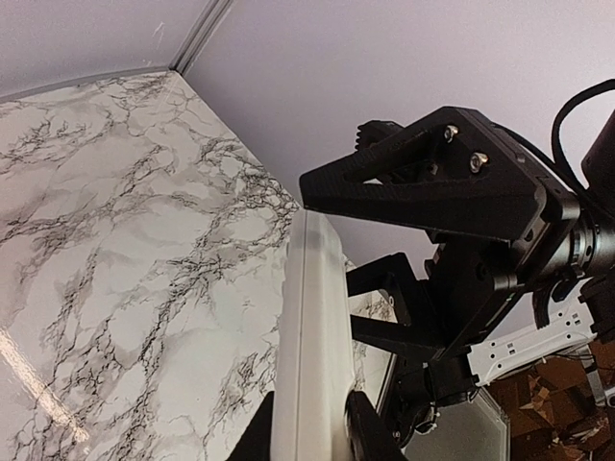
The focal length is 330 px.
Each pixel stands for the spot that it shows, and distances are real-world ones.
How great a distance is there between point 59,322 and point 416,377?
1.661 ft

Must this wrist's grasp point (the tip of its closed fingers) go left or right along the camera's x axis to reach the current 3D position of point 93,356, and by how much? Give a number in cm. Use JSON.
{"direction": "left", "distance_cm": 21.4}

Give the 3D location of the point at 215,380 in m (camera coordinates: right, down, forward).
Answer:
(-0.109, 0.159, 0.326)

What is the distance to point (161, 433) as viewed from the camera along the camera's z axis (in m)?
0.253

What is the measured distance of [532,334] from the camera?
1.213 feet

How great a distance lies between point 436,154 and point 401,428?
48.1 centimetres

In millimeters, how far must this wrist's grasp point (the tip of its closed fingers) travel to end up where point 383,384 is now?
467

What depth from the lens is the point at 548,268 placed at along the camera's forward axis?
12.6 cm

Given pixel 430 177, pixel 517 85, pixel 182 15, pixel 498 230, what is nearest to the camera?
pixel 498 230

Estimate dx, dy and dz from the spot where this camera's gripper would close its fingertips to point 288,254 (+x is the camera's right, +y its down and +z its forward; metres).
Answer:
(-0.010, -0.047, 0.023)

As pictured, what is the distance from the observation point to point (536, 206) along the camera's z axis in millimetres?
84

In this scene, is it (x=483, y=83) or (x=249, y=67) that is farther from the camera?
(x=249, y=67)

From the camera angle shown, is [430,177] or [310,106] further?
[310,106]

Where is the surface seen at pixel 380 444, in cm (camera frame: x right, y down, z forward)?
(1.5, 4.7, 6.2)

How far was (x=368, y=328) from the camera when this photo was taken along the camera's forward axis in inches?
5.90

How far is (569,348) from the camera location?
1.087 feet

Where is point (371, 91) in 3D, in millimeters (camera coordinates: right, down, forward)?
(100, -252, 517)

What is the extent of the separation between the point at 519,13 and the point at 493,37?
6.7 centimetres

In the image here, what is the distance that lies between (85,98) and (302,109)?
0.385 meters

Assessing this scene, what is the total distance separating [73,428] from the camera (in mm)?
199

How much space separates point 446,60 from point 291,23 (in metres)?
0.285

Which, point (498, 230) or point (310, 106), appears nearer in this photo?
point (498, 230)

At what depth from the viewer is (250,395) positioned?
343mm

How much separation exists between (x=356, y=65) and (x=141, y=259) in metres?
0.455

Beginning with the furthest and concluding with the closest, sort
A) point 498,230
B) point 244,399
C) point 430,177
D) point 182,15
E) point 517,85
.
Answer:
point 182,15 > point 517,85 > point 244,399 > point 430,177 > point 498,230

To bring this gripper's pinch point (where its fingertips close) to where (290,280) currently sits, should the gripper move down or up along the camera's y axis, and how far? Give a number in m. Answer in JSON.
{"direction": "up", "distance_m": 0.039}

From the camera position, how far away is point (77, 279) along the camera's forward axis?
0.275 m
